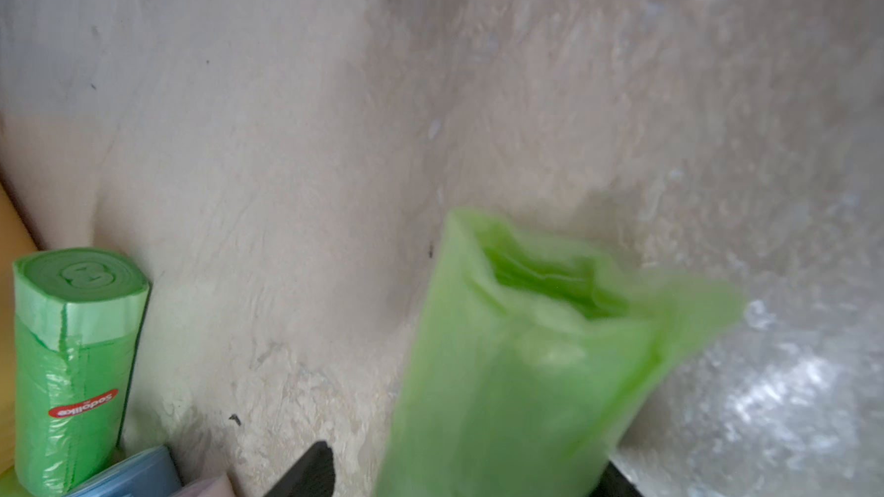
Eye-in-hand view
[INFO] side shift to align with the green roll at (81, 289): 18.2cm to the left
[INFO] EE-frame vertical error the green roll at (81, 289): 1.1cm up
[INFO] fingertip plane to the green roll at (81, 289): 7.8cm
